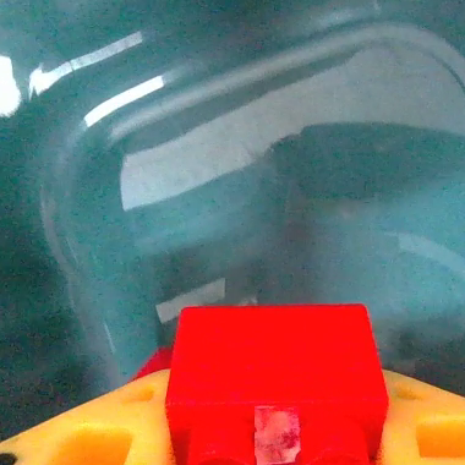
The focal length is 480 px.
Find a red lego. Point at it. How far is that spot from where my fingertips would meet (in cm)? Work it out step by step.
Where the fingertips would meet: pixel (273, 397), depth ≈ 9.3 cm
Red lego: pixel (277, 395), depth ≈ 6.1 cm
Ahead = object depth − fingertip depth = 6.1 − 9.3 = -3.2 cm
Right of the fingertips ≈ 0.0 cm
Down from the fingertips ≈ -1.3 cm
Straight-line distance = √(ahead² + right² + down²) = √((-3.2)² + 0.0² + (-1.3)²) = 3.5 cm
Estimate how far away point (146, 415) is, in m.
0.07
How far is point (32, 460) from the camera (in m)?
0.06
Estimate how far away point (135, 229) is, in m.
0.14
